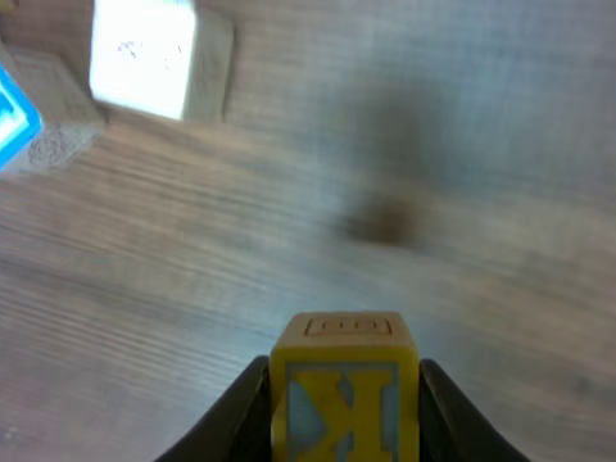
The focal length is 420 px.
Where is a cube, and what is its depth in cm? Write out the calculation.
Pixel: (343, 354)
Edges: (271, 387), (417, 387)
Size in pixels = 417 - 271 = 146 px
True size: about 2.9 cm
Distance from the camera = focal length * true size / size in pixels = 420 * 2.9 / 146 = 8.3 cm
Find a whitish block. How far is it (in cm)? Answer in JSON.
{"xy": [161, 39], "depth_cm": 11.4}
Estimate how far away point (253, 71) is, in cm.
14.3
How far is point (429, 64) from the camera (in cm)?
13.5
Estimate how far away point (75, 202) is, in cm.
16.3
